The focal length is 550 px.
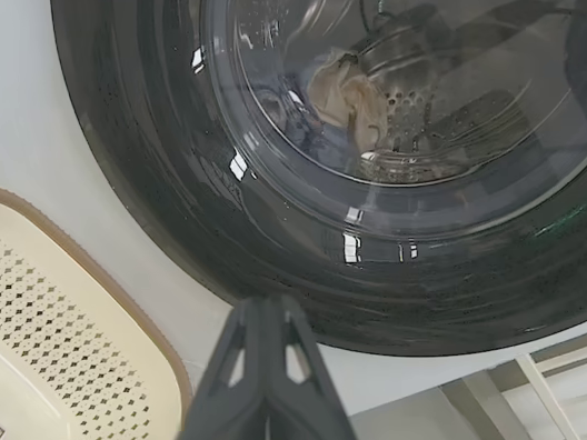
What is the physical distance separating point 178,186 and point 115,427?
0.839 feet

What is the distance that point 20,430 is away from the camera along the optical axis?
1.594 ft

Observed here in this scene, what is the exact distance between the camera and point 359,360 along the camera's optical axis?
51.5cm

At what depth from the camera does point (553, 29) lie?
36.4 centimetres

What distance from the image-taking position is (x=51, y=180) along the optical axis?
1.479 ft

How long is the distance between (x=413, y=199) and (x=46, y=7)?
0.996ft

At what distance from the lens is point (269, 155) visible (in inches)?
16.62

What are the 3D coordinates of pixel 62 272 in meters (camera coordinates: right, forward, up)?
(-0.202, 0.471, -0.047)

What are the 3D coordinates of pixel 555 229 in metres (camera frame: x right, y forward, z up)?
(0.183, 0.386, -0.007)

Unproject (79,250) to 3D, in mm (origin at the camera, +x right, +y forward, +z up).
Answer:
(-185, 465, -27)

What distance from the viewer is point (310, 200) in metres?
0.437

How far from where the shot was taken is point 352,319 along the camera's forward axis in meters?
0.431

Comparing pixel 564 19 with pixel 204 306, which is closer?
pixel 564 19

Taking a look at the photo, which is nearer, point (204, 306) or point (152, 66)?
point (152, 66)

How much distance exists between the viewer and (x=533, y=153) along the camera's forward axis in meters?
0.396

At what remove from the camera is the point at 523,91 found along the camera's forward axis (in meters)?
0.391

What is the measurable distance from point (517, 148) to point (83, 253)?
360mm

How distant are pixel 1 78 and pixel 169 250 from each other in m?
0.184

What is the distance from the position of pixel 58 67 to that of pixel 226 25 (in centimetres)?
12.8

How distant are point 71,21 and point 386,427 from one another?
0.973m
